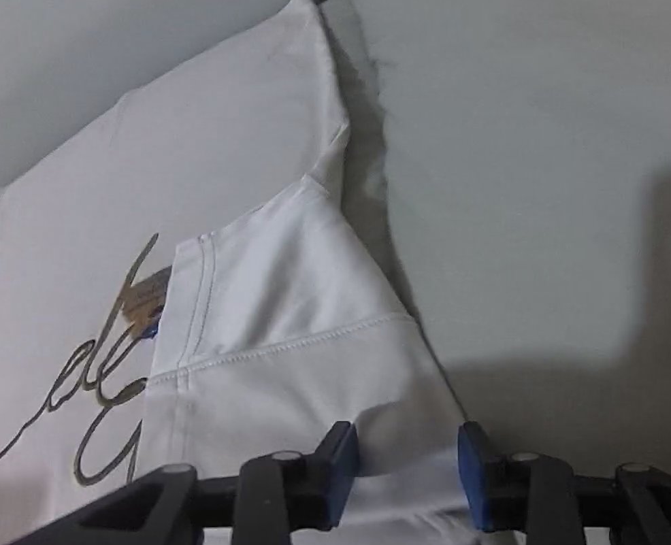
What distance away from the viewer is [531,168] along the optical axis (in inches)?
7.27

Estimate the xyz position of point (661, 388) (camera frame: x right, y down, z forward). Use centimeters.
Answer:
(9.2, 3.2, 11.9)

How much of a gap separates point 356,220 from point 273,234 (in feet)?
0.13

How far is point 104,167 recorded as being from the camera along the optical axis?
0.42m

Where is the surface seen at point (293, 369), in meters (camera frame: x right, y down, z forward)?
(-0.016, 0.035, 0.182)

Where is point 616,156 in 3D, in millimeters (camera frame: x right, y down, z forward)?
(97, -44, 156)

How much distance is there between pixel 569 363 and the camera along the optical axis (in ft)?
0.47

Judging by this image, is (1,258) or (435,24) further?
(1,258)

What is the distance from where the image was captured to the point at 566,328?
15.0 centimetres

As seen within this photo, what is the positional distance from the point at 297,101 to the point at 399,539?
0.948 ft

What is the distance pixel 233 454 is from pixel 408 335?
73 mm

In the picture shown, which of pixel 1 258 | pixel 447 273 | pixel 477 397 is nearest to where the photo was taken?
pixel 477 397

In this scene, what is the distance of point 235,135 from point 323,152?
0.09 metres

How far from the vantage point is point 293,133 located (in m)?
0.31

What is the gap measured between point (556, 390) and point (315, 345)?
0.09 metres

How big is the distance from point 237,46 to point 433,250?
0.37 meters

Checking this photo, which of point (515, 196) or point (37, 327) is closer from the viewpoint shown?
point (515, 196)

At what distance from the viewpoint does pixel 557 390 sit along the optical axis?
0.14 metres

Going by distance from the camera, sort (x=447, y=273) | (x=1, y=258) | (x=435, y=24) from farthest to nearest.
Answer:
(x=1, y=258) → (x=435, y=24) → (x=447, y=273)

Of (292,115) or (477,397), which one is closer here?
(477,397)

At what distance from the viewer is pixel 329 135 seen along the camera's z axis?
29.1 centimetres

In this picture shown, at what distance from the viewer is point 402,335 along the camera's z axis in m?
0.18

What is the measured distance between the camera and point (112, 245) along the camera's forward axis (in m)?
0.32
